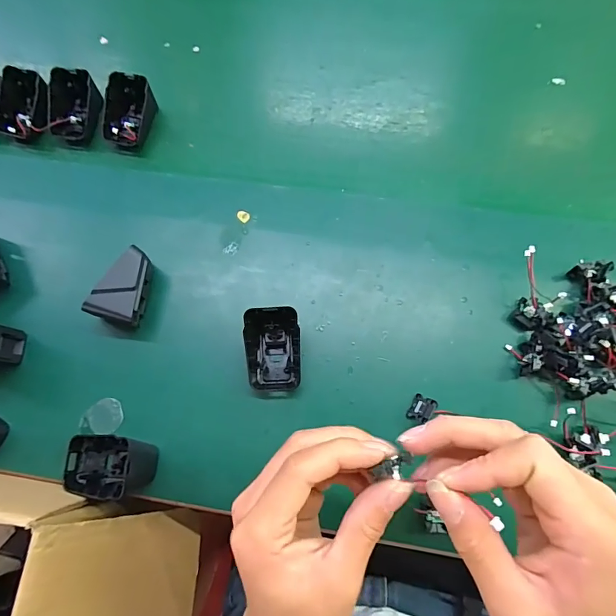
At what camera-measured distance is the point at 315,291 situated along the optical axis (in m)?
0.37

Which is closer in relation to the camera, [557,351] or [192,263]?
[557,351]

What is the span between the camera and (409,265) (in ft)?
1.21

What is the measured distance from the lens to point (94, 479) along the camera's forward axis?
32.3 centimetres

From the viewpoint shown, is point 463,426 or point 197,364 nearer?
point 463,426

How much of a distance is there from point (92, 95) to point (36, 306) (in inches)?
8.88

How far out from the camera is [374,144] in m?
0.42

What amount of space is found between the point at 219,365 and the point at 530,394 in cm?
26.5

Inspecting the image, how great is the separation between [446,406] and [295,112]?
339 mm

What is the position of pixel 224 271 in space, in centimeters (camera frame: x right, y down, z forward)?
(-7.8, -3.5, 37.6)

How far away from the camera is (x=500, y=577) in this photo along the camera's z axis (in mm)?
179

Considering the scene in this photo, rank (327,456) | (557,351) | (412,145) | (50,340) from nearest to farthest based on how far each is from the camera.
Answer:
(327,456)
(557,351)
(50,340)
(412,145)

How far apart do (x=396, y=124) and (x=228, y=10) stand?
26.8 centimetres

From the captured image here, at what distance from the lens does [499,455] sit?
18.5 centimetres

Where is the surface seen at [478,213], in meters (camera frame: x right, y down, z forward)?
(0.168, -0.094, 0.395)

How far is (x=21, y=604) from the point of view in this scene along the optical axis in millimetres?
236

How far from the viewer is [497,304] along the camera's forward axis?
0.36 metres

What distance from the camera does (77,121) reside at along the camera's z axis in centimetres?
42.3

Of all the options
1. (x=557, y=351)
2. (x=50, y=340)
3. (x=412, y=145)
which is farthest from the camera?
(x=412, y=145)

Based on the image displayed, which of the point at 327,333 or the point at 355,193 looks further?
the point at 355,193

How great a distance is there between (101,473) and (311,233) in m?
0.28

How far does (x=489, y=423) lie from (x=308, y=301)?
19.7 centimetres

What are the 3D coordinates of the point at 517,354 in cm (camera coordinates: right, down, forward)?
(17.7, 3.9, 34.0)
